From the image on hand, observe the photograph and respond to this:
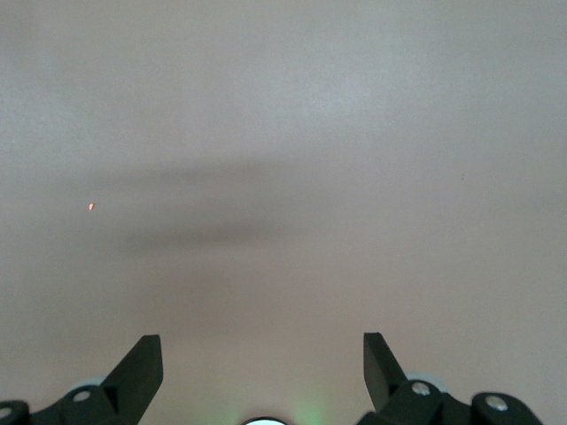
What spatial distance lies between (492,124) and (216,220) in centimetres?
50.2

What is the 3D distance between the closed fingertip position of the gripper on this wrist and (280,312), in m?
0.52

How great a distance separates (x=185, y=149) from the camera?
1.906 ft

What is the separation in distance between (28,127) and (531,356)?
40.81 inches

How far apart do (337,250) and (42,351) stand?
622mm

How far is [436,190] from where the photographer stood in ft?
1.98

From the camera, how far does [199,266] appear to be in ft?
2.09

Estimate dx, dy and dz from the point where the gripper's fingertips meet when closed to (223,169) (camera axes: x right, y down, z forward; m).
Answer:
(-0.096, -0.136, 0.427)

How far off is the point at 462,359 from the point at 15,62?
3.180 ft

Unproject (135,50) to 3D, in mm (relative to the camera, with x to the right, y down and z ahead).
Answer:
(-238, -260, 541)

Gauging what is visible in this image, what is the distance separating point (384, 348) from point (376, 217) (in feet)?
1.65

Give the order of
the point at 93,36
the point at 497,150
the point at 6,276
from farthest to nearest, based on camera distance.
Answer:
the point at 6,276 > the point at 497,150 > the point at 93,36

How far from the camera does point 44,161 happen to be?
0.58m

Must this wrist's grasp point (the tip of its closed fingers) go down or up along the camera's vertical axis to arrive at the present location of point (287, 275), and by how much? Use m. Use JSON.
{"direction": "down", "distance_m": 0.056}

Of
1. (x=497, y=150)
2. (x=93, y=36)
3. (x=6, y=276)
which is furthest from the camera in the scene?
(x=6, y=276)

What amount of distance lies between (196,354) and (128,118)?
46.5 centimetres

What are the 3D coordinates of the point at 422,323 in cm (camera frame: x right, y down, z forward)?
(26.9, 21.7, 67.2)

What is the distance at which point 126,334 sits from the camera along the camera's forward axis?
671mm

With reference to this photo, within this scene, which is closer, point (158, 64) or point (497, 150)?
point (158, 64)

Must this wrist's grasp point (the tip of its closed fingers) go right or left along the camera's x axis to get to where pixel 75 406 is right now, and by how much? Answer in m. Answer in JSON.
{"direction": "left", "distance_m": 0.050}

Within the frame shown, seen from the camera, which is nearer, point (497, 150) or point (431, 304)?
point (497, 150)

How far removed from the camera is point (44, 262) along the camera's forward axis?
0.63 metres

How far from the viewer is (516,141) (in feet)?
1.91

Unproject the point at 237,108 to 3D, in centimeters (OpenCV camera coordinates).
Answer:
(-7.9, -17.4, 56.5)

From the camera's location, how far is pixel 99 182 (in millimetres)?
594

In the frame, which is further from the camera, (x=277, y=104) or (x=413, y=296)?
(x=413, y=296)

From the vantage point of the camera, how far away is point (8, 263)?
0.63 metres
